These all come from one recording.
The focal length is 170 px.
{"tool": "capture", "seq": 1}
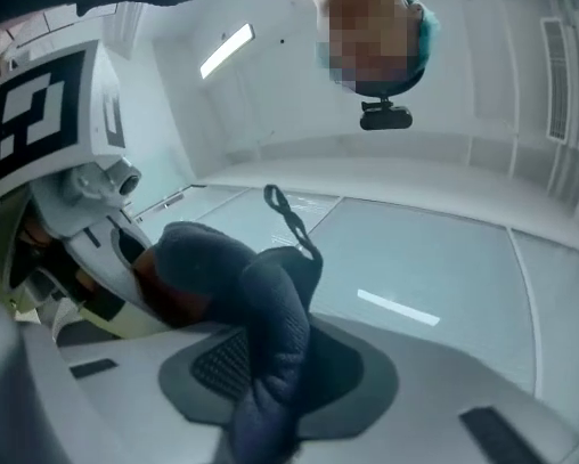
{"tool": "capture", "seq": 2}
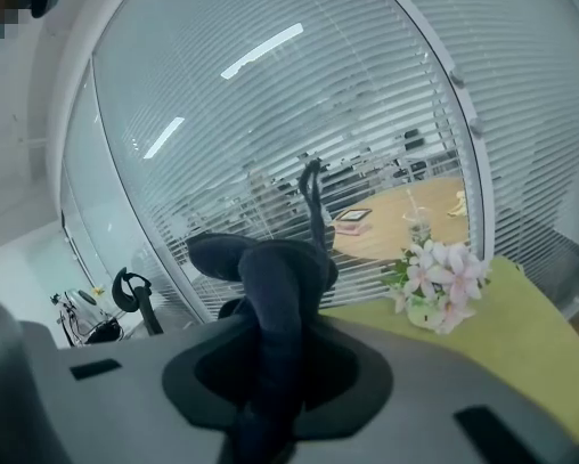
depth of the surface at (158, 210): 0.55 m
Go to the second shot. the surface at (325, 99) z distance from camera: 0.30 m
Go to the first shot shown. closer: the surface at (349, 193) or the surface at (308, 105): The surface at (349, 193)
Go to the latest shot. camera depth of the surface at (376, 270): 0.40 m
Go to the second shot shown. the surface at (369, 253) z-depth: 0.40 m
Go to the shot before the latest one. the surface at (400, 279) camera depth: 0.61 m
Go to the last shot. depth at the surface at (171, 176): 0.48 m
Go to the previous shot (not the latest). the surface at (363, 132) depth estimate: 1.78 m
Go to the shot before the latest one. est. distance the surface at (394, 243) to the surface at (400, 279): 0.22 m
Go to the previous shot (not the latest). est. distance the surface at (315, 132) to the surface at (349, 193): 1.36 m
